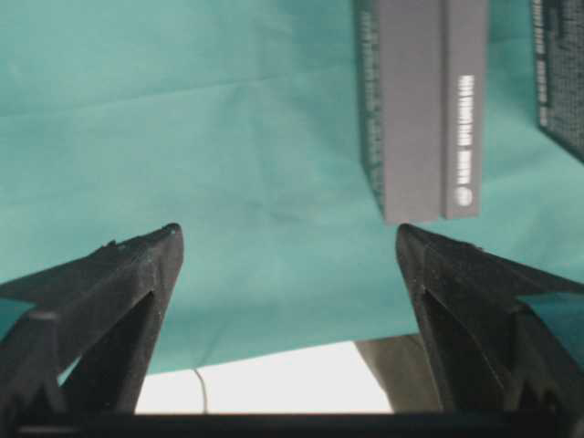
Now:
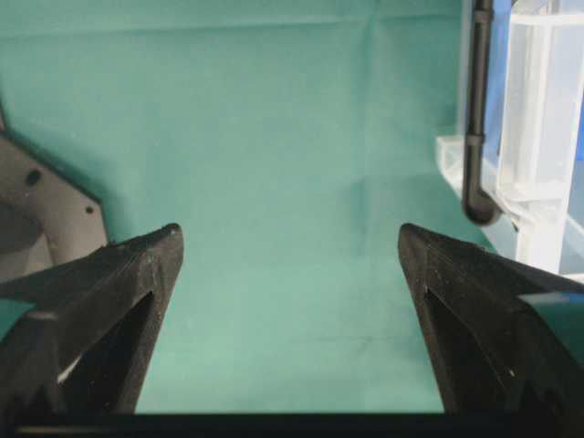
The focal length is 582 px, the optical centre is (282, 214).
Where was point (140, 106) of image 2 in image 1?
out of view
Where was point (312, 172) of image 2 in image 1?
out of view
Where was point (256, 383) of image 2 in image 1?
[119, 157]
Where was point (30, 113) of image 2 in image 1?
out of view
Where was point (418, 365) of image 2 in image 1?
[310, 116]
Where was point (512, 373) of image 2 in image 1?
on the gripper
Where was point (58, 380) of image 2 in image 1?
on the gripper
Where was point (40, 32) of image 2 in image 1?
out of view
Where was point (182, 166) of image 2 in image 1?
out of view
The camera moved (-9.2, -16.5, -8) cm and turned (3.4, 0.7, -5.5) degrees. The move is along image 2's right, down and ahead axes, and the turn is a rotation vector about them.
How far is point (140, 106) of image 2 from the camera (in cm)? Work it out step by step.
Match in image 1: out of view, so can't triangulate
Depth by eye ~ 37.8 cm
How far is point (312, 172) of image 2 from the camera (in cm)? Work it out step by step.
Match in image 1: out of view, so can't triangulate
Depth by eye ~ 40.2 cm
